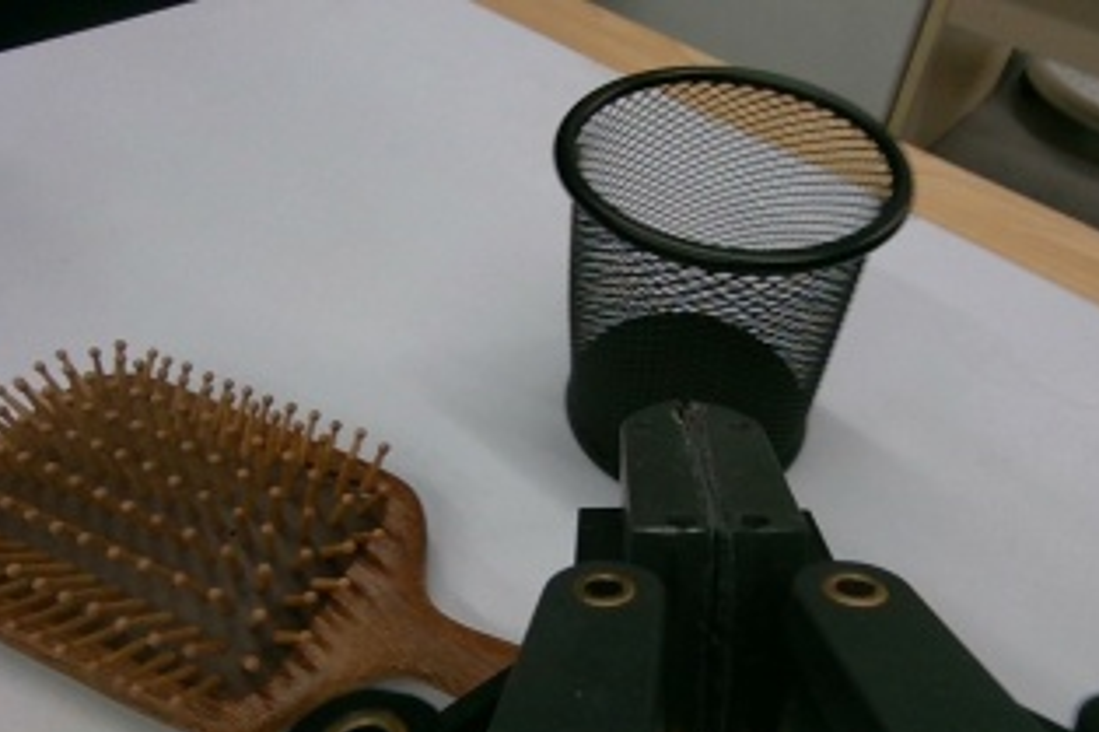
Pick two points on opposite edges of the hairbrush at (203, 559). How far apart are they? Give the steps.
Physical size: about 9.2 cm
Edges: (140, 708), (272, 399)
Apparent size = sqrt((272 - 140)^2 + (708 - 399)^2) = 336 px
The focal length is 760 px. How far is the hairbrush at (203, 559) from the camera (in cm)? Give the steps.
Distance from the camera = focal length * physical size / apparent size = 760 * 9.2 / 336 = 20.8 cm
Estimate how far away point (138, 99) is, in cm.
36.3
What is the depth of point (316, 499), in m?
0.208
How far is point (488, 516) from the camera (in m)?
0.230
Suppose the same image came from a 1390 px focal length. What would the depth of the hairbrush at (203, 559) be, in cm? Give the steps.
Distance from the camera = focal length * physical size / apparent size = 1390 * 9.2 / 336 = 38.1 cm
